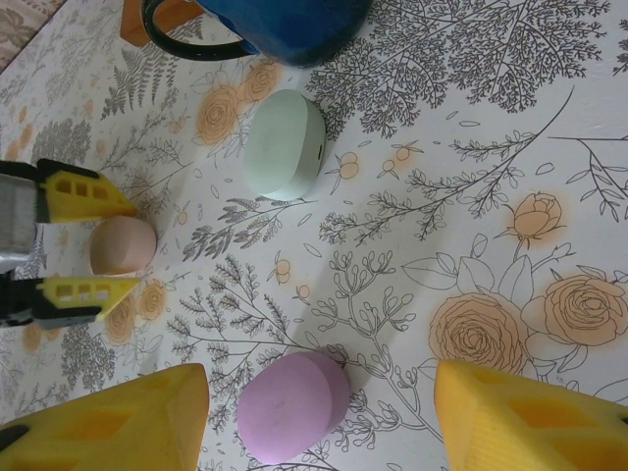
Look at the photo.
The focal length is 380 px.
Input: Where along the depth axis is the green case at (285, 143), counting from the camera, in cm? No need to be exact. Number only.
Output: 20
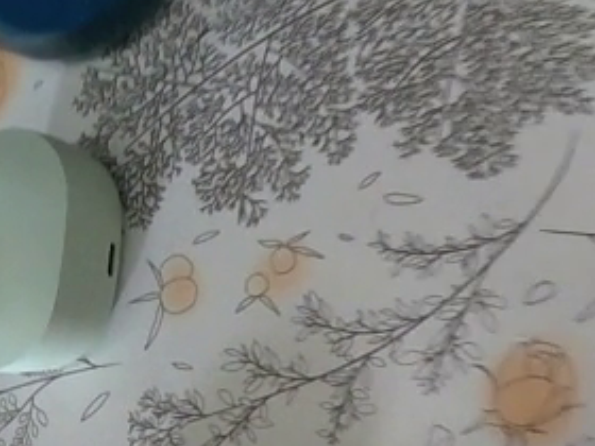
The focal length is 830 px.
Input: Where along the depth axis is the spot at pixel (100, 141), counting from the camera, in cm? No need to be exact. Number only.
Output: 24
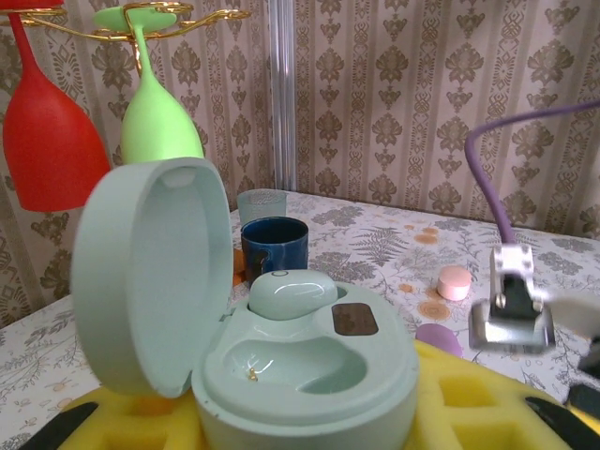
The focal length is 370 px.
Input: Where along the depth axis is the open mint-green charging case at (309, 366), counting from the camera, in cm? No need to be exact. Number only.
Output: 7
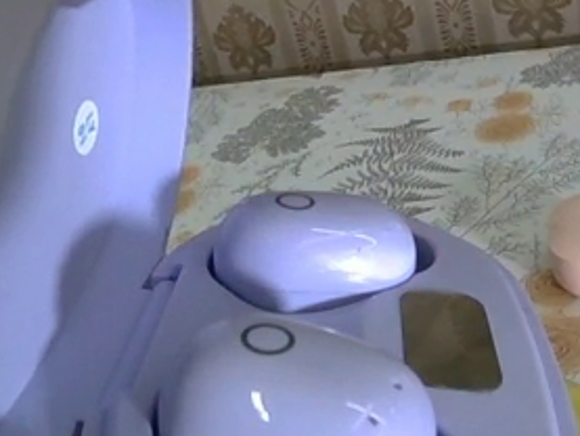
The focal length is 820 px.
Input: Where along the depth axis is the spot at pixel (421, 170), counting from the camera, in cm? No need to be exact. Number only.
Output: 53
